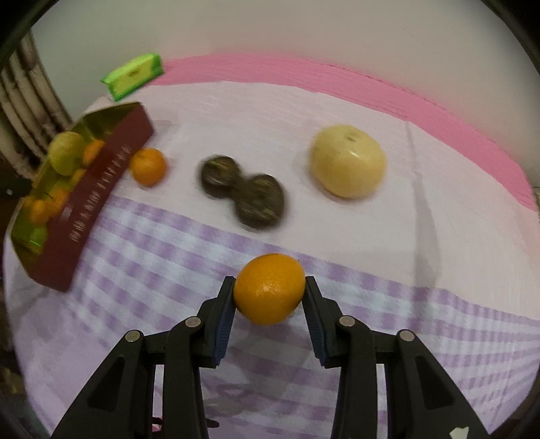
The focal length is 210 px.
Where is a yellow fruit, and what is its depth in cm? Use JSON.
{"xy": [269, 287], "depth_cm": 9.3}
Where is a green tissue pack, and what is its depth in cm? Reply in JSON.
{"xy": [122, 81], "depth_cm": 26.6}
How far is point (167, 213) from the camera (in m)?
0.165
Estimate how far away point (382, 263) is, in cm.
15.0
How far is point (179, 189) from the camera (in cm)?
17.6
